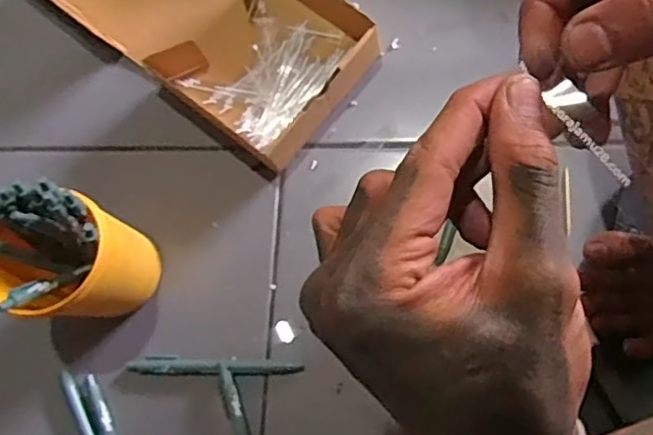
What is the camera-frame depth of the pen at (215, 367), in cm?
53.0
